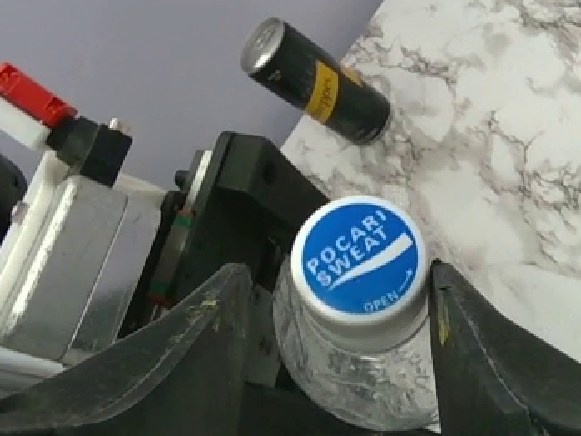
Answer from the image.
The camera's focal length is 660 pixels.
The distance between the lens and the spot at <32, 267> is fifteen centimetres.
Seen from the camera, the spot at <441, 205> lies at a depth of fifty-three centimetres.
In this photo, of the spot at <233, 10> and the spot at <373, 413>, the one closer to the camera is the spot at <373, 413>.
The depth of the spot at <481, 288> is forty-seven centimetres.
